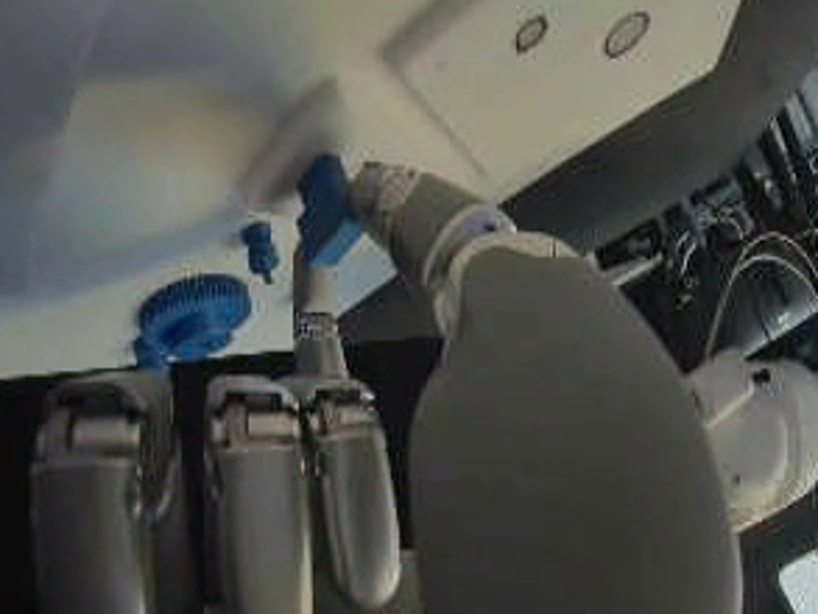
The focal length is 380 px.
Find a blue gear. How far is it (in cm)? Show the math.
Position in the image: (196, 313)
Opposite edges: (183, 281), (199, 357)
Apparent size = √((199 − 183)² + (357 − 281)²) = 78 px
Physical size ≈ 3.7 cm
Depth = focal length × physical size / apparent size = 380 × 3.7 / 78 = 18.0 cm
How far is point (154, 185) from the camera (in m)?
0.110
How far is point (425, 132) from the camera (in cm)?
14.7
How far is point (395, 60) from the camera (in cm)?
10.5
